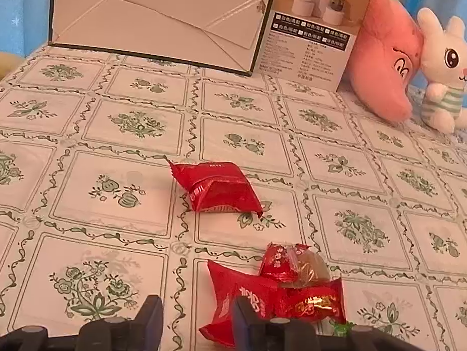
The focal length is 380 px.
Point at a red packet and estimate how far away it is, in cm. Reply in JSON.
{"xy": [216, 185], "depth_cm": 26.4}
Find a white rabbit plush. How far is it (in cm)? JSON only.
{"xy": [446, 64], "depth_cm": 44.2}
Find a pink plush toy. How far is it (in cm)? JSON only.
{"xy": [384, 59], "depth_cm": 46.8}
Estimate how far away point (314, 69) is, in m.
0.489
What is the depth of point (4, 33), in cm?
89.4
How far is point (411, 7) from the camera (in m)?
0.585
